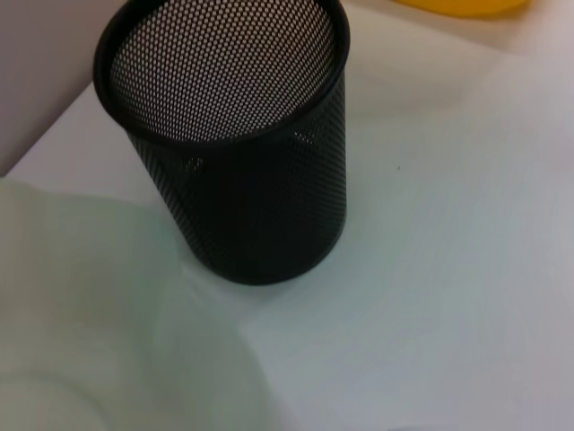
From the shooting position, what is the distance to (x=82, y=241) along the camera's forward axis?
22.9cm

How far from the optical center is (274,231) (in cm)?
20.7

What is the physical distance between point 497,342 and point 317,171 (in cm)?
10.4

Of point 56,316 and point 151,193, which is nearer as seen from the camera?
point 56,316

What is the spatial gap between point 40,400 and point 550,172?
0.246 meters

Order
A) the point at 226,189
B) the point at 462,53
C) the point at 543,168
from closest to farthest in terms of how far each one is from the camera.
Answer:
1. the point at 226,189
2. the point at 543,168
3. the point at 462,53

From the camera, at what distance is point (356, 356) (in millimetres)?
225

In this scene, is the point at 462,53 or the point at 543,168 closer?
the point at 543,168

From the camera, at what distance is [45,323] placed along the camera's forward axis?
23.7cm

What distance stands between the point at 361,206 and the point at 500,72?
11.0 centimetres

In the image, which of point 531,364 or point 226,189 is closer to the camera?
point 226,189

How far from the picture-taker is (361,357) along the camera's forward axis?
225 mm

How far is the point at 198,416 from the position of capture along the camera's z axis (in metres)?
0.218

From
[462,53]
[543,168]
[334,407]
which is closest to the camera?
[334,407]

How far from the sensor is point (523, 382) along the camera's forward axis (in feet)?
0.700

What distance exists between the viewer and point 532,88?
283 mm

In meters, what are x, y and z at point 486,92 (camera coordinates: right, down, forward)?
(0.106, -0.065, 0.285)

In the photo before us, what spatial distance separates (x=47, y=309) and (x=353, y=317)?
0.429 feet

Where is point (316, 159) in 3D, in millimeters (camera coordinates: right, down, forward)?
(12, -20, 185)

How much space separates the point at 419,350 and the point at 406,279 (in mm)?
31

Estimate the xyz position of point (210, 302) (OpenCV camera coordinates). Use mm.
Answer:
(-31, 37, 243)

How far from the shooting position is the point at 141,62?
194 mm

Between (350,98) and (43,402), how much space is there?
0.674ft
